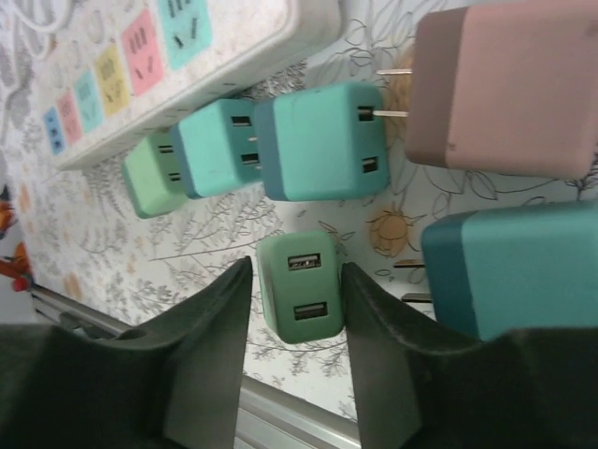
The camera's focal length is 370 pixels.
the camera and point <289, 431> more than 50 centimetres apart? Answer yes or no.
no
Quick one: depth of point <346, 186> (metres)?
about 0.127 metres
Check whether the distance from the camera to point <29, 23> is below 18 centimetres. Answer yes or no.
no
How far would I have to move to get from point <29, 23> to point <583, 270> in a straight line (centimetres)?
about 48.6 centimetres
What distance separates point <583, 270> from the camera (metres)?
about 0.086 metres
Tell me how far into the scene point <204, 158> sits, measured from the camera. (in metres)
about 0.176 metres
